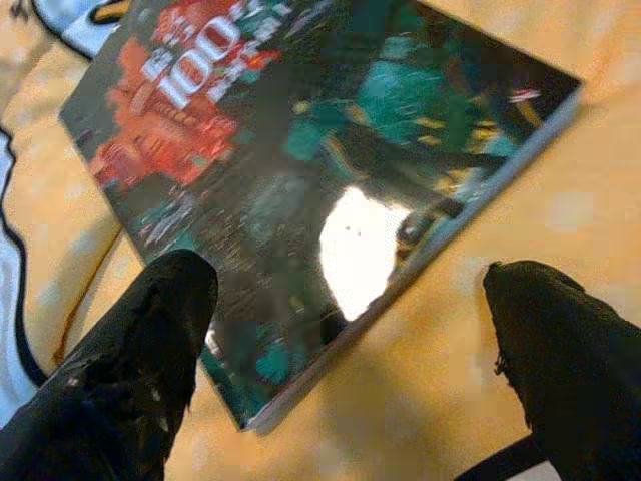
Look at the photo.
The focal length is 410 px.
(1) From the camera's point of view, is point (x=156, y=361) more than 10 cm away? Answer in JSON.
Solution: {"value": false}
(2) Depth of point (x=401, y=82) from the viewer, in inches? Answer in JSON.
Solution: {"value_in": 5.2}
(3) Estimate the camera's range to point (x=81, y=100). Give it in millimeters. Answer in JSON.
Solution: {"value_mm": 218}
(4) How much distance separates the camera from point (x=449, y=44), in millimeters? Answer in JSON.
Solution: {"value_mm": 129}
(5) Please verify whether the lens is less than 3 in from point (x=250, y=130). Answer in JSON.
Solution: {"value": false}
